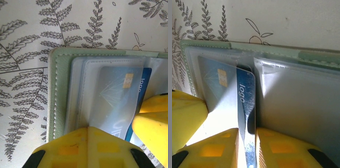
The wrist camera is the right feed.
> Looking at this frame, how far are the fingertips from the open card holder at column 274, row 49?
A) 37 millimeters
B) 57 millimeters
C) 25 millimeters
D) 16 millimeters
B
> Looking at this frame, how far are the fingertips from the blue card at column 245, row 97?
A) 24 millimeters
B) 11 millimeters
A
